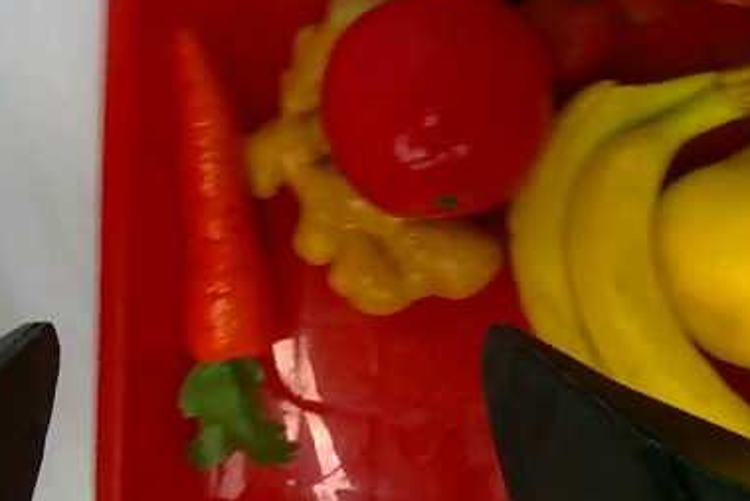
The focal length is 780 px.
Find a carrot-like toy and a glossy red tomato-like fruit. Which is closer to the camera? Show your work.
Carrot-like toy: at (230, 284), depth ≈ 32.6 cm
Glossy red tomato-like fruit: at (436, 105), depth ≈ 24.6 cm
Comparison: 24.6 < 32.6
Closer to the camera: glossy red tomato-like fruit
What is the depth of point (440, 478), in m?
0.347
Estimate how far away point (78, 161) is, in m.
0.396
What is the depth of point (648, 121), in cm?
26.8
